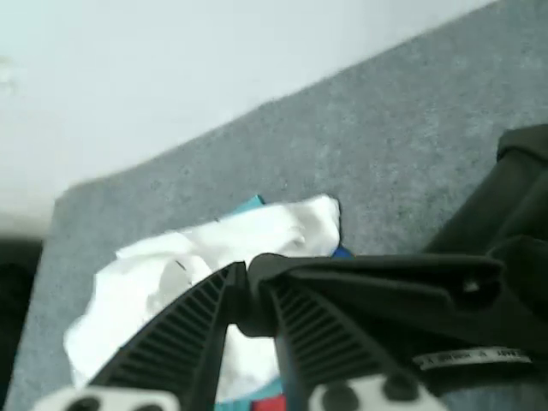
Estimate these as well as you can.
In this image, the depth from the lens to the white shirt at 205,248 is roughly 13.3 in.
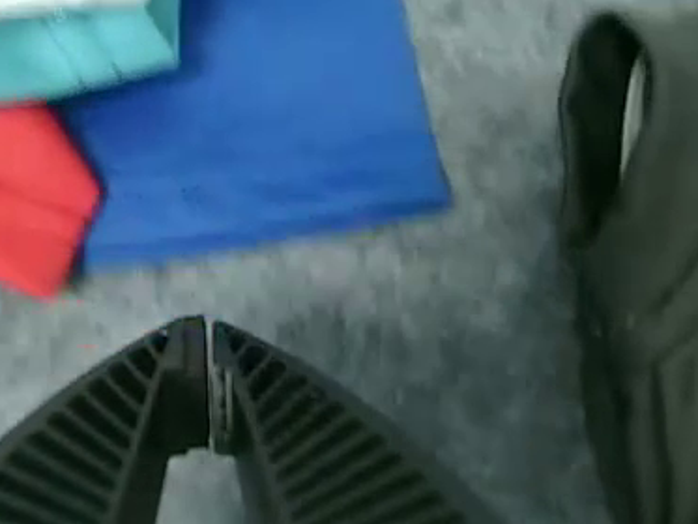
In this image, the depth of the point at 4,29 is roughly 5.5 in.
